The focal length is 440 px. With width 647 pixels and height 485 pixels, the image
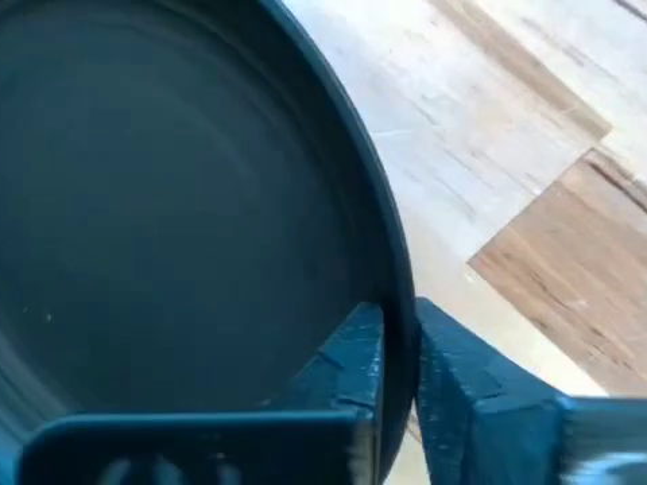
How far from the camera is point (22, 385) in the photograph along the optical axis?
16.0 cm

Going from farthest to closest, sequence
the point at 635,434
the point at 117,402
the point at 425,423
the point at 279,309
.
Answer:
1. the point at 117,402
2. the point at 279,309
3. the point at 425,423
4. the point at 635,434

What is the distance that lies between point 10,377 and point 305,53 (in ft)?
0.50

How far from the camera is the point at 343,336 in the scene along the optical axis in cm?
8.2

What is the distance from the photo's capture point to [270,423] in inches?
1.37

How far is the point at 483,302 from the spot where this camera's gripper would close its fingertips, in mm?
24

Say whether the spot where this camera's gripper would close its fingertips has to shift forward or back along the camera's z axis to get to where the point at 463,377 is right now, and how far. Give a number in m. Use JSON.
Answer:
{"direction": "back", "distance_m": 0.043}

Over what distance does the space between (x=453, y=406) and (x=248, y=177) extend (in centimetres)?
8.0

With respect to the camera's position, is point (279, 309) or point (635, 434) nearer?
point (635, 434)

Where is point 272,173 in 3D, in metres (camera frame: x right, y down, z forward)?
(-0.013, -0.018, 0.118)

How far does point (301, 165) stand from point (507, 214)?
0.05 meters

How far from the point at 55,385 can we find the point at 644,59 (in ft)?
0.65

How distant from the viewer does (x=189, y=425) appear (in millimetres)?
35

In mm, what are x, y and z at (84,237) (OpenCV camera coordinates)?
(-74, -1, 140)

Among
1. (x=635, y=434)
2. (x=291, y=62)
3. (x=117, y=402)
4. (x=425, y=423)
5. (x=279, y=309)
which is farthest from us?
(x=117, y=402)

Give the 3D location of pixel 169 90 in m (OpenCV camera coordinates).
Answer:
(-0.041, -0.041, 0.120)

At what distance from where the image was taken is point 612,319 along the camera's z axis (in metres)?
0.10

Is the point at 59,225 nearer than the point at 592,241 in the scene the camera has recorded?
No

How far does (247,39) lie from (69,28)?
53 millimetres

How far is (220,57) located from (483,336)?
101 mm

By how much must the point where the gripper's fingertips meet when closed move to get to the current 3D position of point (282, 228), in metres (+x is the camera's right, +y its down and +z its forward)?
(-0.030, -0.023, 0.013)

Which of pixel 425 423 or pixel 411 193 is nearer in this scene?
pixel 425 423

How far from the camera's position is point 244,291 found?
0.13 metres

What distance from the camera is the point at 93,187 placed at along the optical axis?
134mm

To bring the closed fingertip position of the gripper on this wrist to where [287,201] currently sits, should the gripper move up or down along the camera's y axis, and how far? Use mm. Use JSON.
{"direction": "up", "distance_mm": 30}

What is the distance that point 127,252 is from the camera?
0.14 meters

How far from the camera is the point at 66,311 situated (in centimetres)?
15.0
